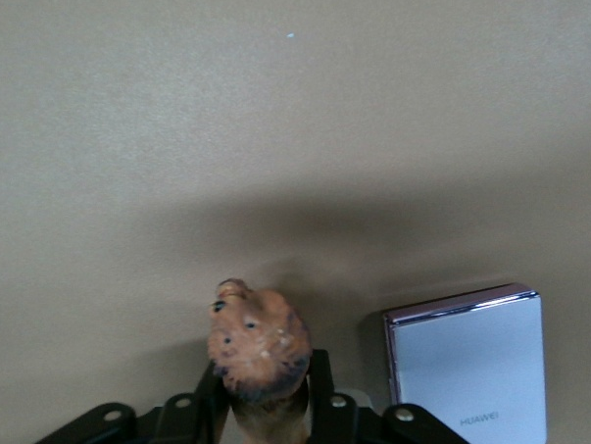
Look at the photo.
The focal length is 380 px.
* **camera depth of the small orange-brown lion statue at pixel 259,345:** 12 cm
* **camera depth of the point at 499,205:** 18 cm
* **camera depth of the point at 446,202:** 18 cm
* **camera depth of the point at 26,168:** 16 cm
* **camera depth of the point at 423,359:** 17 cm
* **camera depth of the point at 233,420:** 19 cm
